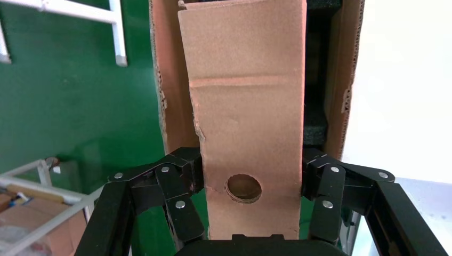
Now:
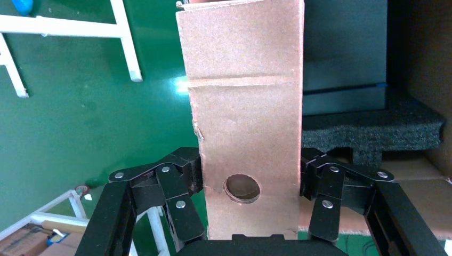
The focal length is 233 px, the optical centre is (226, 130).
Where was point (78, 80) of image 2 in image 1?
[64, 56]
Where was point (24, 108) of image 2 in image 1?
[4, 75]
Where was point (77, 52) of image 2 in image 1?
[67, 29]
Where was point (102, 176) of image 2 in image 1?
[74, 152]
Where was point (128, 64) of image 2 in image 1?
[115, 48]
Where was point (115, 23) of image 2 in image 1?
[108, 9]
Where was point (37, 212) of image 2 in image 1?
[3, 175]
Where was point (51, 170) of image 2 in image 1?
[22, 139]
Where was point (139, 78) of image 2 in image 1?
[124, 63]
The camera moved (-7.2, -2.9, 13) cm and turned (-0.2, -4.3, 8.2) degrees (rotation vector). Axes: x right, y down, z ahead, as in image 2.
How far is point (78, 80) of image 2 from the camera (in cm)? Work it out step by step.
Match in image 1: (64, 56)
Lens distortion: small
With the camera's turn undone = (64, 56) rotated by (0.2, 4.3, -8.2) degrees = (80, 80)
Shift in x = 80 - 78 = 2 px, too small to triangulate
Depth ≈ 139.1 cm
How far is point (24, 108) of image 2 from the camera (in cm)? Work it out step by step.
Match in image 1: (4, 75)
Lens distortion: small
With the camera's turn undone = (4, 75) rotated by (0.2, 4.3, -8.2) degrees = (30, 107)
Shift in x = 30 - 24 = 6 px, too small to triangulate
Depth ≈ 166.3 cm
